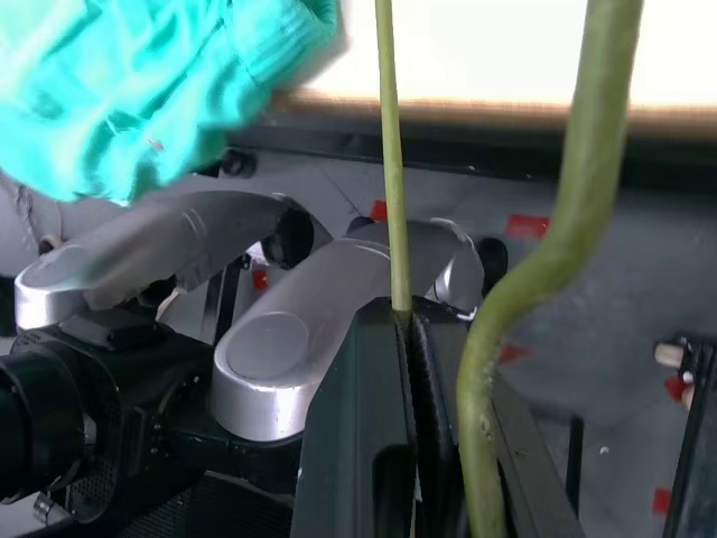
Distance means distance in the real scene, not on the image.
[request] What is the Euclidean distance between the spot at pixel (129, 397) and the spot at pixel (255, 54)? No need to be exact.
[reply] That's roughly 19 centimeters.
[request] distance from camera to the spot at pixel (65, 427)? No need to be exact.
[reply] It's roughly 24 centimeters from the lens.
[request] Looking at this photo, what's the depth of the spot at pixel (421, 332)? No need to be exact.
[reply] Its depth is about 8 centimeters.
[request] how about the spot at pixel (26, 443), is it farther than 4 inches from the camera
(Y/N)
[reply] Y
